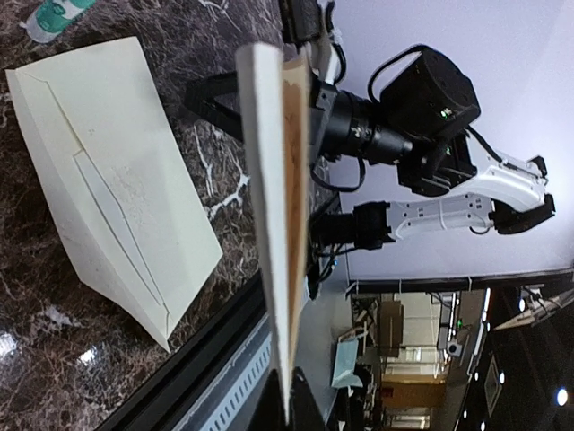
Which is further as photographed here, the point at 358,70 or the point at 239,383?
the point at 358,70

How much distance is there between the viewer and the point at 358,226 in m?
0.572

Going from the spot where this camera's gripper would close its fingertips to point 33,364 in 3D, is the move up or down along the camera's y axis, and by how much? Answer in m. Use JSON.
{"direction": "down", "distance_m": 0.028}

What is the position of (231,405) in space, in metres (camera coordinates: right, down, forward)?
(-0.052, 0.207, 0.293)

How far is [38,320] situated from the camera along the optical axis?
12.9cm

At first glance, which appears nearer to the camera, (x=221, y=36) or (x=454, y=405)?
(x=221, y=36)

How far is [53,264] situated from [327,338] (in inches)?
23.90

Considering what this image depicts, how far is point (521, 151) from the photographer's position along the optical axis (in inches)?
23.41

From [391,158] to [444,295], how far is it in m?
0.660

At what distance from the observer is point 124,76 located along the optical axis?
0.632 feet

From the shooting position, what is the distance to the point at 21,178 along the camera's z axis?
0.415 ft

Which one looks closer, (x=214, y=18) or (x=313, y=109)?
(x=313, y=109)

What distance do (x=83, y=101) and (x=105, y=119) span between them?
0.021 m

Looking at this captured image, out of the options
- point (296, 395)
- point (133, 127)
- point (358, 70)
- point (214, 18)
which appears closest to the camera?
point (296, 395)

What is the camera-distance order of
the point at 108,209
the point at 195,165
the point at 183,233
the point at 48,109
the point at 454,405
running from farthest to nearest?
the point at 454,405, the point at 195,165, the point at 183,233, the point at 108,209, the point at 48,109

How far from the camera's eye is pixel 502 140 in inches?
24.02

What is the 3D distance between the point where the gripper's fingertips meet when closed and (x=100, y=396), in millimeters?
153

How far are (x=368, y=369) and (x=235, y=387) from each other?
3665mm

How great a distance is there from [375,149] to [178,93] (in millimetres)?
184

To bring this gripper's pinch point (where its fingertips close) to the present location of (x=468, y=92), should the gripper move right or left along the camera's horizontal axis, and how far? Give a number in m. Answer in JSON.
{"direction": "right", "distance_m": 0.149}

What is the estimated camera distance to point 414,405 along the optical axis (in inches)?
168.35

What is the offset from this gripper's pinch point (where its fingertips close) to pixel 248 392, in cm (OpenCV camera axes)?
(-3.9, 15.6, 23.4)

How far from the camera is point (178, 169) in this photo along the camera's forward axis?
0.826 ft

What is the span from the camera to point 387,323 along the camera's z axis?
175.31 inches

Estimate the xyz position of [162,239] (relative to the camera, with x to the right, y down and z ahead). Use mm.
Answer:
(-91, 18, 229)

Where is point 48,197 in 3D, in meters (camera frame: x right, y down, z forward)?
(-0.132, -0.011, 0.143)

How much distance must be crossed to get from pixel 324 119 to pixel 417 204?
0.369 m
